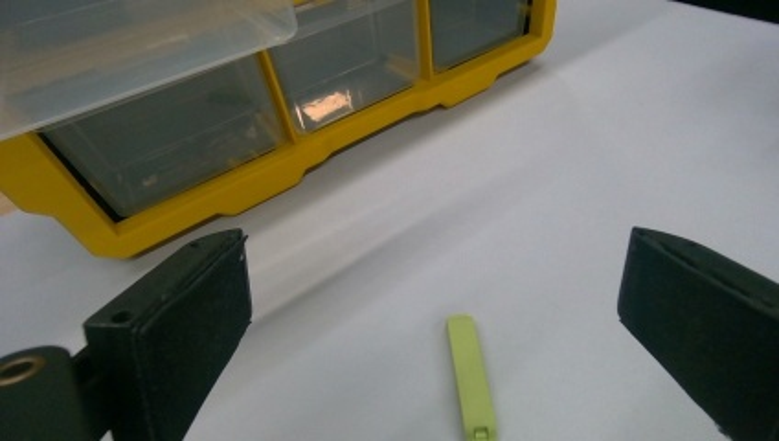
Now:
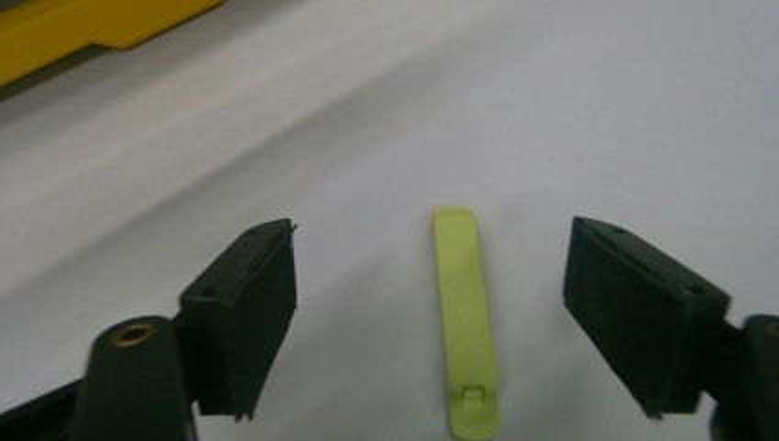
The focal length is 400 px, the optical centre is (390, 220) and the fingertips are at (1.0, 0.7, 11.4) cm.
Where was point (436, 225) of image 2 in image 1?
[449, 325]
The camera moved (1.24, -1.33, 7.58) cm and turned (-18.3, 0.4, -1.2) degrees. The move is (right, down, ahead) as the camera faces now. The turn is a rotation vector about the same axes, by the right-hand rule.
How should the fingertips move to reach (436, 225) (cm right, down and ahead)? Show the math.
Same point in image 1: (449, 325)
Lens distortion: small
With the camera's turn undone = (449, 325) rotated by (18.3, -0.4, 1.2) degrees = (444, 196)
Shift in y = 196 - 225 = -29 px
Pixels from centre = 196 - 220 = -24 px
Depth = (focal length × move down - pixels from centre × move ahead) / shift = (400 × (-1.33) - (-24) × 7.58) / (-29) = (-532 - (-181.92)) / (-29) = -350.08 / (-29) = 12.1 cm
Right of the camera = (x - centre x) × depth / focal length = (436 - 390) × 12.1 / 400 = 1.4 cm
Down from the camera = (y - centre y) × depth / focal length = (225 - 220) × 12.1 / 400 = 0.2 cm
From the fingertips = (right, down, depth) - fingertips = (1.4, 0.2, 12.1) - (1.0, 0.7, 11.4) = (0.4, -0.5, 0.7) cm
Between the fingers? maybe
